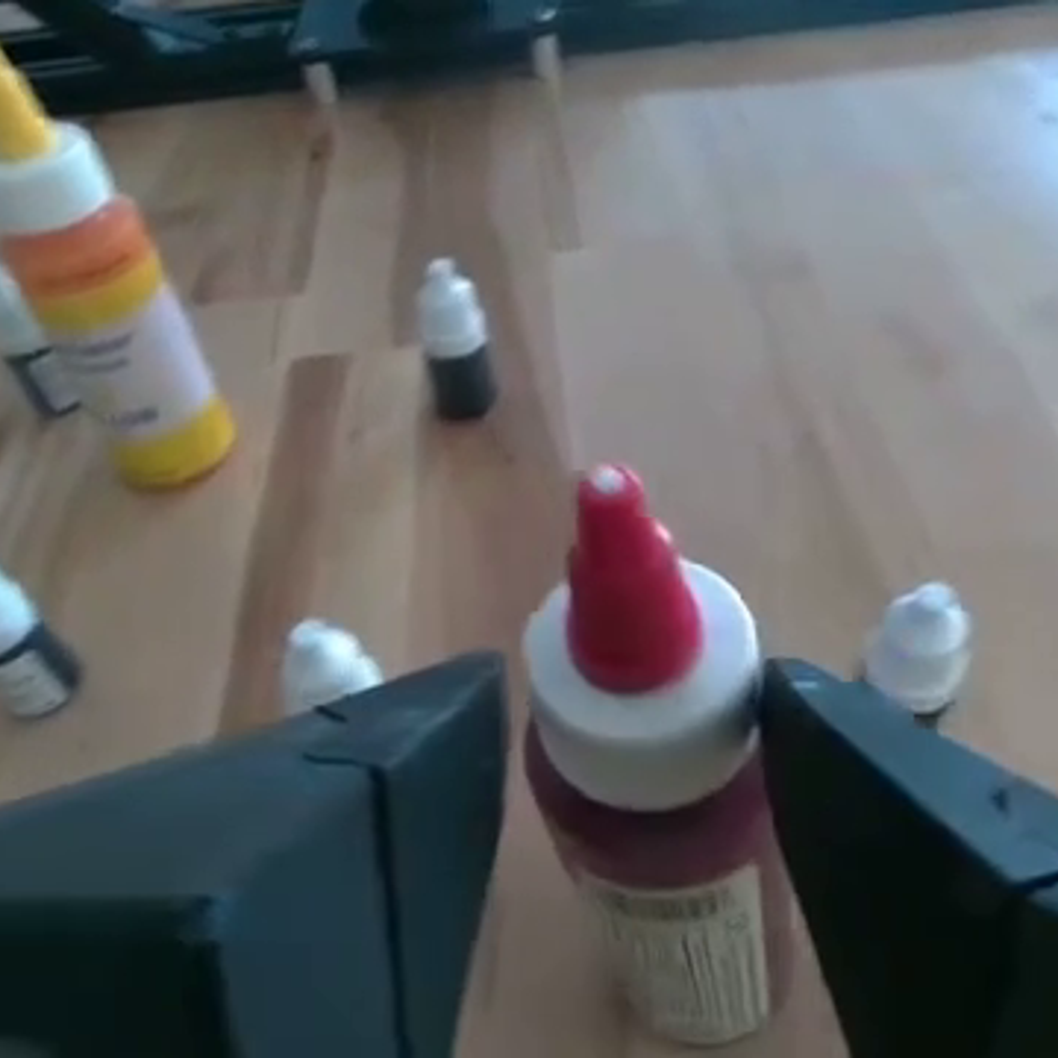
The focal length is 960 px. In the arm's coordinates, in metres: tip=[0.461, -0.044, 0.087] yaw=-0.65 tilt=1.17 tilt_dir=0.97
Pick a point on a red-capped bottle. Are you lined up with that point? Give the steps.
Red-capped bottle: at (639, 633)
Where the gripper would land if lowered straight down: (648, 694)
Offset right in the image: about -0.001 m
Offset up in the image: about -0.003 m
Image right, in the arm's axes = (cos(yaw), sin(yaw)) = (cos(-0.65), sin(-0.65)) = (0.796, -0.605)
Image up, in the arm's axes = (-sin(yaw), cos(yaw)) = (0.605, 0.796)
Move = offset right * image right + offset up * image up = -0.001 * (0.796, -0.605) + (-0.003) * (0.605, 0.796) = (-0.003, -0.002) m
Goal = tip + move = (0.461, -0.044) + (-0.003, -0.002) = (0.458, -0.046) m
Length of the move = sqrt((-0.003)^2 + (-0.002)^2) = 0.004 m
Lined up (within 0.02 m)? 0.004 < 0.02, so yes
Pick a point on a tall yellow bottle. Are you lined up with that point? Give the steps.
Tall yellow bottle: at (77, 248)
Where the gripper would land if lowered straight down: (648, 694)
Offset right in the image: about -0.126 m
Offset up in the image: about 0.143 m
Image right, in the arm's axes = (cos(yaw), sin(yaw)) = (cos(-0.65), sin(-0.65)) = (0.796, -0.605)
Image up, in the arm's axes = (-sin(yaw), cos(yaw)) = (0.605, 0.796)
Move = offset right * image right + offset up * image up = -0.126 * (0.796, -0.605) + 0.143 * (0.605, 0.796) = (-0.014, 0.190) m
Goal = tip + move = (0.461, -0.044) + (-0.014, 0.190) = (0.447, 0.146) m
Length of the move = sqrt((-0.014)^2 + 0.190^2) = 0.191 m
Lined up (within 0.02 m)? 0.191 >= 0.02, so no
